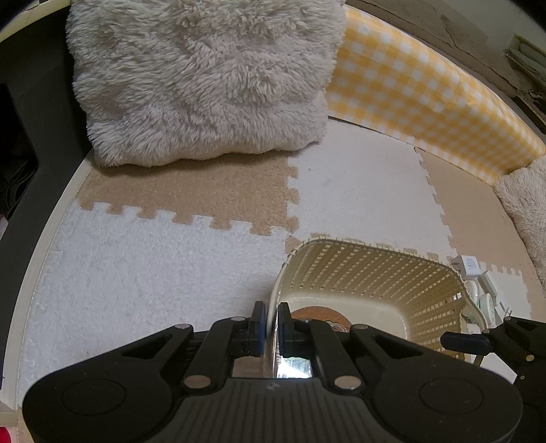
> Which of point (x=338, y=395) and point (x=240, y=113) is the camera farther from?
point (x=240, y=113)
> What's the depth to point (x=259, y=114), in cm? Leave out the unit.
27.2
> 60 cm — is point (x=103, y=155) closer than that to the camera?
Yes.
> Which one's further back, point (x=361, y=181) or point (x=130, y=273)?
point (x=361, y=181)
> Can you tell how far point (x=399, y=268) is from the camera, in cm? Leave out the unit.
21.8
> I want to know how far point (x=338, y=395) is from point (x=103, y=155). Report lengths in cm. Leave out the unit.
34.3
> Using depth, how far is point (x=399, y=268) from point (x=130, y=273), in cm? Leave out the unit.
27.1
